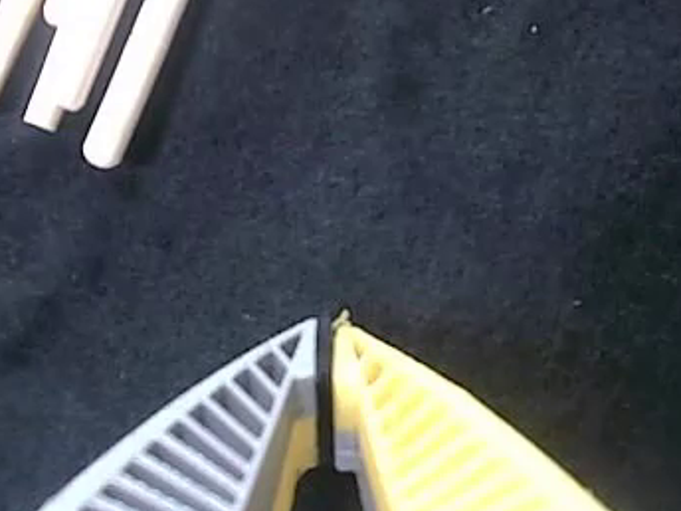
* **the point at column 404, row 304 to the point at column 103, row 353 straight line (centimeters):** 5
* **the point at column 222, row 145 to the point at column 266, row 32 straight line (centimeters):** 2
* **the point at column 248, row 167 to the point at column 84, row 379 straight line (centimeters):** 5
